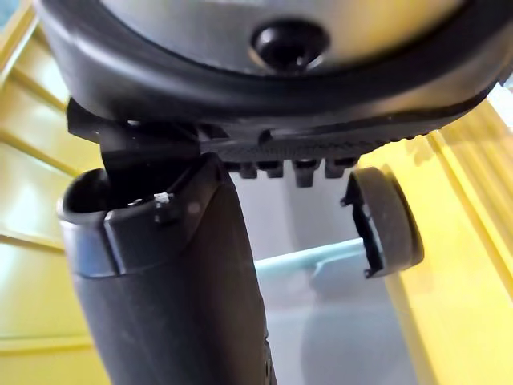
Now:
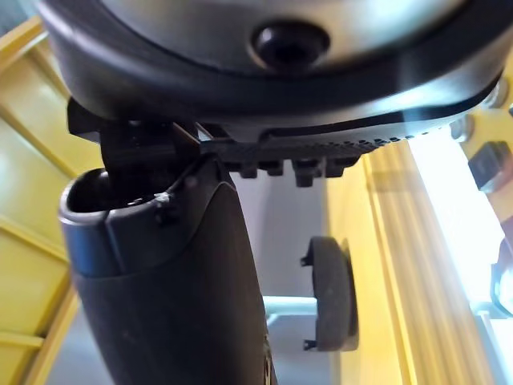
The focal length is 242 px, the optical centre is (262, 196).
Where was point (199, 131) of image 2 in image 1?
on the gripper
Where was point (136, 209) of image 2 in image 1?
on the gripper
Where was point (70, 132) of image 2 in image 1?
on the gripper
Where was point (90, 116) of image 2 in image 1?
on the gripper
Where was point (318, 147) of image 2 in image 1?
on the gripper
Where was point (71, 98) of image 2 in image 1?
on the gripper
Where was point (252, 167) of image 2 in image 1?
on the gripper
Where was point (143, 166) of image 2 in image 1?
on the gripper
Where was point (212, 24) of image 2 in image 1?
on the gripper
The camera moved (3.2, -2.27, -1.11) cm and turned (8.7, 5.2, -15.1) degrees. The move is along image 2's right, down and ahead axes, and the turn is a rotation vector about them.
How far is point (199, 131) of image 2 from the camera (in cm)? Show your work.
In image 1: it moves with the camera, so can't triangulate
Estimated depth ≈ 7.1 cm
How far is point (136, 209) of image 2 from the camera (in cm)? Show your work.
In image 1: it moves with the camera, so can't triangulate
Estimated depth ≈ 4.8 cm
